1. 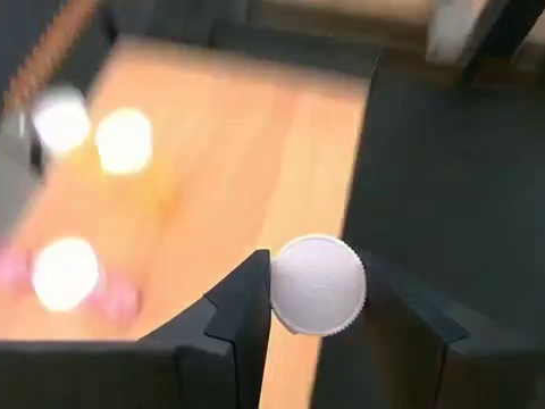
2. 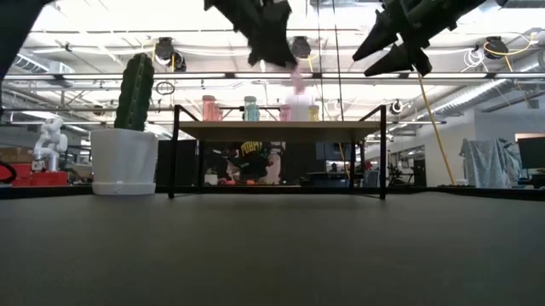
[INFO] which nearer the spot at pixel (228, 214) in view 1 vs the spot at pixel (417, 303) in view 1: The spot at pixel (417, 303) in view 1
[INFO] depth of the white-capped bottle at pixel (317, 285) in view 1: 9.2 cm
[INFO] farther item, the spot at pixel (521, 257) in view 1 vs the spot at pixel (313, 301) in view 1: The spot at pixel (521, 257) in view 1
